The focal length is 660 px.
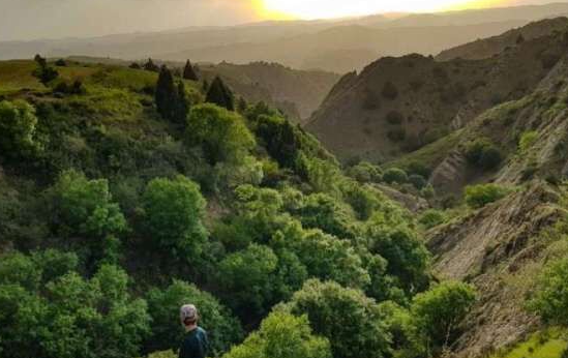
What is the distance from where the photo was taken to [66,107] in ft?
198

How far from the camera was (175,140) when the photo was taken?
213ft

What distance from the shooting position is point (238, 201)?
61.5 m

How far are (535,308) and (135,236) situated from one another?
31.7m

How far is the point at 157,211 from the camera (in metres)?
51.6

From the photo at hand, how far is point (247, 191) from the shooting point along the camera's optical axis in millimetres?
60687

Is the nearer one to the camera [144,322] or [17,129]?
[144,322]

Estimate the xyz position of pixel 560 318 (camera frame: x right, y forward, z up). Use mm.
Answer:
(12144, 28542, -6124)

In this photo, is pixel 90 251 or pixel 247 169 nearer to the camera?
pixel 90 251

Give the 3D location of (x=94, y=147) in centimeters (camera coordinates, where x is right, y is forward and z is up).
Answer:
(-1612, 5733, 269)

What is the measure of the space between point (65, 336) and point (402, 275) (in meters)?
31.2

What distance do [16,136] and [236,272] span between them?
19.8 metres

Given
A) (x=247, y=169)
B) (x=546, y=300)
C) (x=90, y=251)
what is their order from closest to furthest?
1. (x=546, y=300)
2. (x=90, y=251)
3. (x=247, y=169)

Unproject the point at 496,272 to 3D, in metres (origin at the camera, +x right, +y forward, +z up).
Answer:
(15.01, 46.15, -6.63)

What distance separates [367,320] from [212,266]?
50.9ft

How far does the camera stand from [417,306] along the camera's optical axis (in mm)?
40712

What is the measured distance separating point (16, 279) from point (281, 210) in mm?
26934

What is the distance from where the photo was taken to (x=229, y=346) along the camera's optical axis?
44834 millimetres

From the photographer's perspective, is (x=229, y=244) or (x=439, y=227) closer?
(x=229, y=244)

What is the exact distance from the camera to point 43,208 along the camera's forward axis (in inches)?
1929

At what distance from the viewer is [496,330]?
118 feet

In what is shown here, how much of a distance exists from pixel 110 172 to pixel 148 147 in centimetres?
559

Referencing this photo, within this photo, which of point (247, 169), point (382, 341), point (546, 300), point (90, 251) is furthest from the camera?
point (247, 169)
